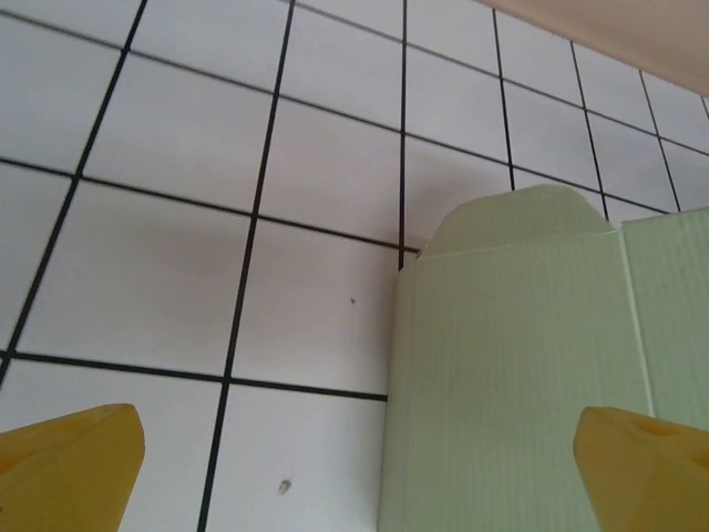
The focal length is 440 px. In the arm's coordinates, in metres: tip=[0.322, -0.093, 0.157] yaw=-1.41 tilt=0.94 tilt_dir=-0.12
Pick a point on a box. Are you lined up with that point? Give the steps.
Box: at (521, 377)
Going straight down, the gripper lands at: (249, 451)
Error right in the picture ≈ 0.101 m
Error up in the picture ≈ 0.028 m
Picture right, in the arm's axes = (cos(yaw), sin(yaw)) = (cos(-1.41), sin(-1.41)) = (0.160, -0.987)
Picture up, in the arm's axes = (-sin(yaw), cos(yaw)) = (0.987, 0.160)
Move = error right * picture right + error up * picture up = 0.101 * (0.160, -0.987) + 0.028 * (0.987, 0.160) = (0.044, -0.095) m
New position = tip + move = (0.322, -0.093) + (0.044, -0.095) = (0.366, -0.188) m
Distance to move = sqrt(0.044^2 + (-0.095)^2) = 0.105 m
Lined up (within 0.02 m)? 0.105 >= 0.02, so no
